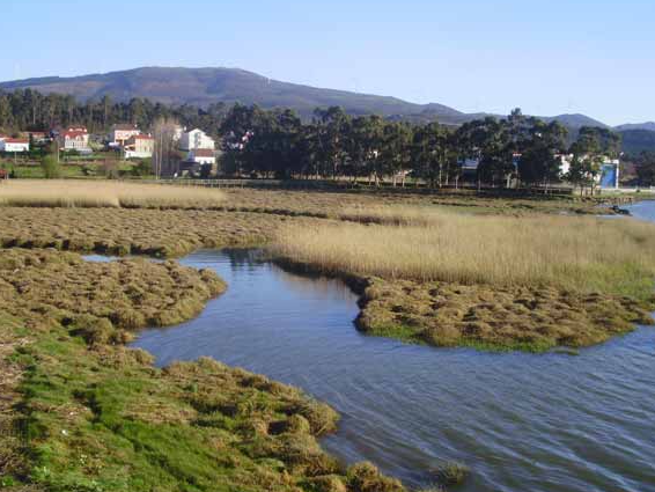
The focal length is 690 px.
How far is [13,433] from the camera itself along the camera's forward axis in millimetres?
8636

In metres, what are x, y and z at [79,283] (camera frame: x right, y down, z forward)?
(-7.52, 1.12, 20.64)

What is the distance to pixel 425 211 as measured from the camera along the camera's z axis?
46422mm

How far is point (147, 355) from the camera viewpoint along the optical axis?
13917 millimetres

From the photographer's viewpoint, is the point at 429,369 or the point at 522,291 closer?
the point at 429,369

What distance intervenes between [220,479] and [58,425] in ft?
7.92

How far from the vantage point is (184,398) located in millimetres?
11400

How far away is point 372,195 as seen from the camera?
240ft

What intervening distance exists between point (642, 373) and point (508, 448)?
229 inches

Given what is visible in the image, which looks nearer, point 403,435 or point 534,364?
point 403,435

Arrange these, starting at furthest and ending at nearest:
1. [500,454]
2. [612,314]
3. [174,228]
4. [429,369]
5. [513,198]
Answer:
[513,198] > [174,228] > [612,314] > [429,369] > [500,454]

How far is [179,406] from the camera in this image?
35.7 feet

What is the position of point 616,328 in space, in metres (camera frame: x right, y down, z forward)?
(7.68, 2.19, 18.40)

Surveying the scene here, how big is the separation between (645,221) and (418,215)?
14956 millimetres

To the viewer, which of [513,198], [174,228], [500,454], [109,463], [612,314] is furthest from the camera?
[513,198]

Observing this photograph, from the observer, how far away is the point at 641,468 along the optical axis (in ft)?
33.7

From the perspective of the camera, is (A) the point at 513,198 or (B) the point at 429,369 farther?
(A) the point at 513,198

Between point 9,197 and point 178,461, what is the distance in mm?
45392

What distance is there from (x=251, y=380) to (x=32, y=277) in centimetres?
1127

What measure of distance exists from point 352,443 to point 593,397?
5409mm

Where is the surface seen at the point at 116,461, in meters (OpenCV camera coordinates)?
(-2.60, 2.65, 8.39)

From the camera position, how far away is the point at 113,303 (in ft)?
59.9

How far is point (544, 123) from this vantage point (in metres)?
77.9
